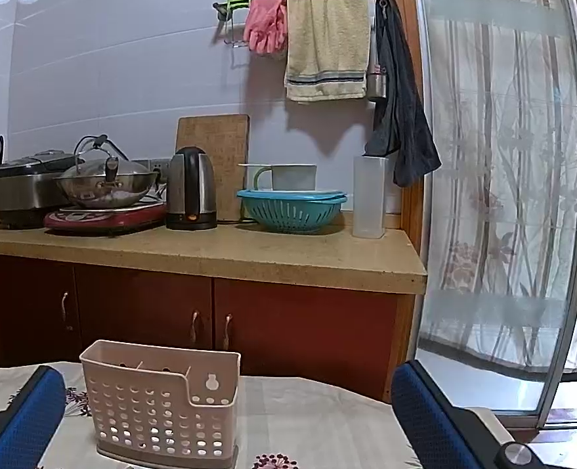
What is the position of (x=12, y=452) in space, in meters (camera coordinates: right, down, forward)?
(-0.063, 0.051, 0.067)

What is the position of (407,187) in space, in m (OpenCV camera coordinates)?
(0.372, -0.146, 1.207)

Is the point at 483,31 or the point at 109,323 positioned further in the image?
the point at 483,31

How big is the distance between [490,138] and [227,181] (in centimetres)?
96.0

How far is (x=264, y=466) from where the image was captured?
1.467 feet

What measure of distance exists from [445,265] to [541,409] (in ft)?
2.53

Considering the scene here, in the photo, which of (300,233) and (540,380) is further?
(540,380)

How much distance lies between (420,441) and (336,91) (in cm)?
115.5

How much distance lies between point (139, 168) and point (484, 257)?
3.987 feet

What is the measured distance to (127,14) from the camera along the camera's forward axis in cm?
132.2

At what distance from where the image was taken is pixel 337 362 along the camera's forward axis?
762mm

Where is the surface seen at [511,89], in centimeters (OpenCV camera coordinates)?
(84.9, -54.0, 127.4)

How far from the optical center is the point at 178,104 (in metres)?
1.34

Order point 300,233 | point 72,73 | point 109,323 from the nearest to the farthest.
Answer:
point 109,323 < point 300,233 < point 72,73

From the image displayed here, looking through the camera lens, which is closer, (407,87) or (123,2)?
(407,87)

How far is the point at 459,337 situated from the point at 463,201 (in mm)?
506

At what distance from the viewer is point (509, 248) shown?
1.34m

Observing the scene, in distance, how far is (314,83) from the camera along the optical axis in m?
1.16

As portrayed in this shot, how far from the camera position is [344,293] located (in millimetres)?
736

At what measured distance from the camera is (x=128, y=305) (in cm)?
83.8

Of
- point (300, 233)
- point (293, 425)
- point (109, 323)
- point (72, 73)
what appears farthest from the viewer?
point (72, 73)

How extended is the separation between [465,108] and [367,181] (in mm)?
636

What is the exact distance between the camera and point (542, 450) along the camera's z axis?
1.19 meters
